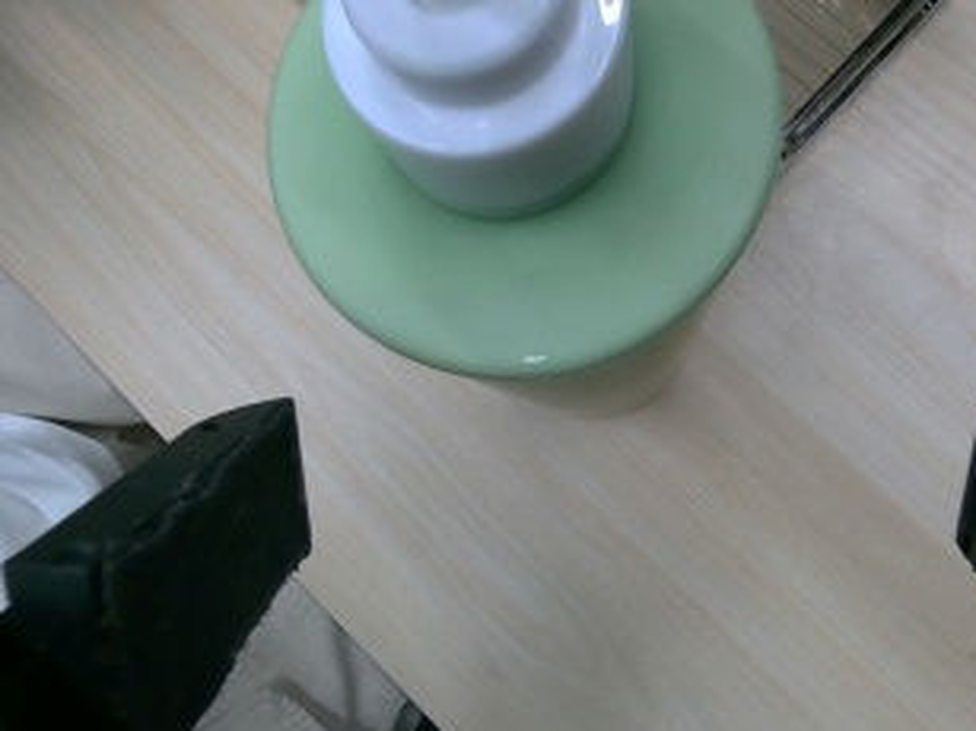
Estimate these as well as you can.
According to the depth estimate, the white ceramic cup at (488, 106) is 3.0 in from the camera.
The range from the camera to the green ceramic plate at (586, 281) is 3.9 in.
